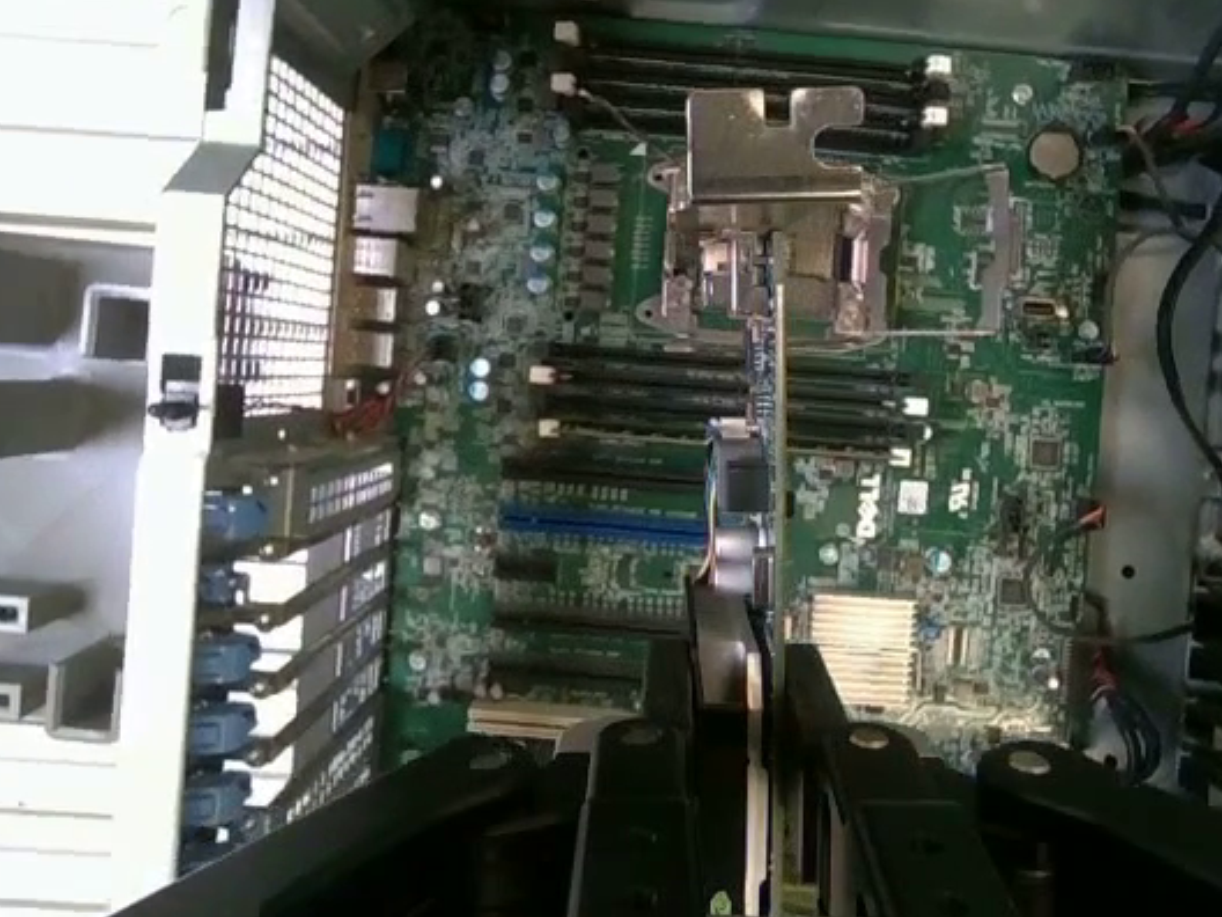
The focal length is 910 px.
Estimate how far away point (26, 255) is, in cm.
36.4
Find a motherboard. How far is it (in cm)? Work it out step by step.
Pixel: (570, 346)
Edge pixels: (402, 389), (1101, 395)
Span in the image = sqrt((1101 - 402)**2 + (395 - 389)**2) = 699 px
Physical span ~ 28.5 cm
Distance from the camera = focal length * physical span / span in the image = 910 * 28.5 / 699 = 37.1 cm
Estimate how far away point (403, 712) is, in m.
0.377
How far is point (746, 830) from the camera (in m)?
0.126
